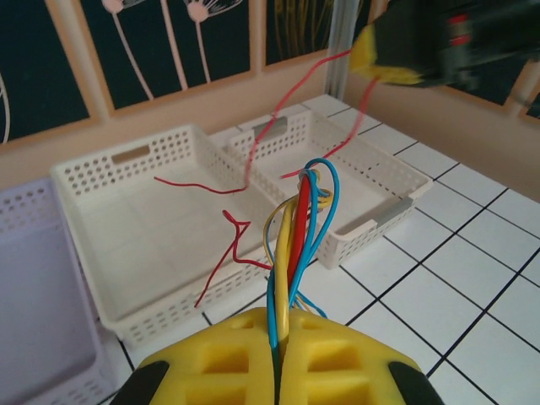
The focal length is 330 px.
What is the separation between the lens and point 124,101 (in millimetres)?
606

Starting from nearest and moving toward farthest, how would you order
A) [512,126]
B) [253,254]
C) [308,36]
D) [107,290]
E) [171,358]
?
[171,358], [253,254], [107,290], [512,126], [308,36]

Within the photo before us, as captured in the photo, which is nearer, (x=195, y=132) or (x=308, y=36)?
(x=195, y=132)

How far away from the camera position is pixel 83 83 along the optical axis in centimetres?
54.5

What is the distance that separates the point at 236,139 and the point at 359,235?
11.00 inches

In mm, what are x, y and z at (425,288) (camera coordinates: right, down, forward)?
(221, 119, 466)

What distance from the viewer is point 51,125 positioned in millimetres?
550

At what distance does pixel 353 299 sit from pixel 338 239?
3.68 inches

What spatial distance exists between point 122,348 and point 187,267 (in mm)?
132

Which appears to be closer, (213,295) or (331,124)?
(213,295)

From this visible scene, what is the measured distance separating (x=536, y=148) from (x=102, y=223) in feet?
2.612

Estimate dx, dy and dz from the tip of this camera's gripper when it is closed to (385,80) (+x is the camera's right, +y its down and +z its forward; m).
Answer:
(0.103, -0.144, 0.202)

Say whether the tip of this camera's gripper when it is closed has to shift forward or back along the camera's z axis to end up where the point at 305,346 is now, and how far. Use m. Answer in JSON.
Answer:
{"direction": "back", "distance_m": 0.023}

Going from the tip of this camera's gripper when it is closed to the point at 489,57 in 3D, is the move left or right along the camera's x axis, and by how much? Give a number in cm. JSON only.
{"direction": "right", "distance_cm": 16.2}

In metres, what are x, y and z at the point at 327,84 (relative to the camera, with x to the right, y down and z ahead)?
(0.166, -0.334, 0.929)

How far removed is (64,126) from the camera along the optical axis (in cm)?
56.3

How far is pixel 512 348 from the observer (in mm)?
405

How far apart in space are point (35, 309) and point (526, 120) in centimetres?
86.5

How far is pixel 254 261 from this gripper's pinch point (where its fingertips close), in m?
0.320

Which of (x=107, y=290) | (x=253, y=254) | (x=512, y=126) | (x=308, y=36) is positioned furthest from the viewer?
(x=308, y=36)

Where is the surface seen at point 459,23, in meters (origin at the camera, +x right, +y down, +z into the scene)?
(0.127, -0.121, 0.220)

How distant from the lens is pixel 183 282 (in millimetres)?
465

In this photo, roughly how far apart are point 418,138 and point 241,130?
42.8 cm

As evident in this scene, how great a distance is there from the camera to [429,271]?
49.0 centimetres

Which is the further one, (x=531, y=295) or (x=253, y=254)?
(x=531, y=295)

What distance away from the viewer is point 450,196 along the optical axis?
0.612 metres

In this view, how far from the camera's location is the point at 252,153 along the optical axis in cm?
63.2
